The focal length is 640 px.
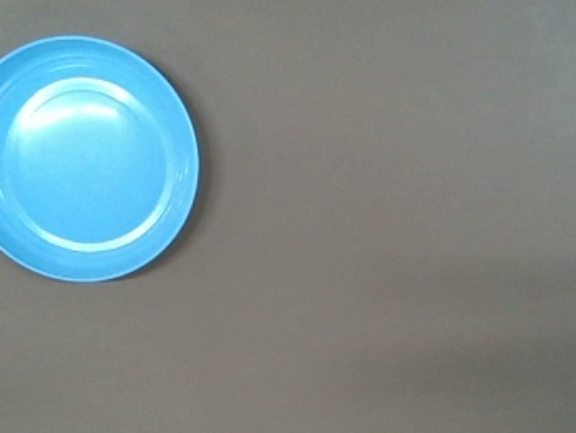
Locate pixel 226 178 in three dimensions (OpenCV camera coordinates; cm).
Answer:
(-5.2, -3.2, 54.8)

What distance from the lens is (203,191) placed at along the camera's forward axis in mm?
549

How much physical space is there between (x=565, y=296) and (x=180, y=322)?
0.340m

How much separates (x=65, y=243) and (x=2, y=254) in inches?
2.33

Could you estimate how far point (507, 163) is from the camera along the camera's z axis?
21.75 inches

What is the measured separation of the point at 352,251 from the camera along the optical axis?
558mm

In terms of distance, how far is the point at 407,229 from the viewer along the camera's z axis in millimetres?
557

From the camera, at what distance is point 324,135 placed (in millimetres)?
546

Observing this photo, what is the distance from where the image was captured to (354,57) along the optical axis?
54.0cm

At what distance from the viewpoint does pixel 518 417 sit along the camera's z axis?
1.896 ft

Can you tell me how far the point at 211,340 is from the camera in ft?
1.848

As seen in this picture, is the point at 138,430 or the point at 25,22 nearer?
the point at 25,22

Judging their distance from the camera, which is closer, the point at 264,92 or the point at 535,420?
the point at 264,92

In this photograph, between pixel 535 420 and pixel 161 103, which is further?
pixel 535 420

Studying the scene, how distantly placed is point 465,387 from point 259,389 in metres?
0.186

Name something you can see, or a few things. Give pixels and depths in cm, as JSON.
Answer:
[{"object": "blue plate", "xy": [78, 158], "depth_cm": 54.0}]

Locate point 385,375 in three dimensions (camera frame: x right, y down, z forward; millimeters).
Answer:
(88, 143, 570)

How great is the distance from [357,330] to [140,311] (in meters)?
0.193
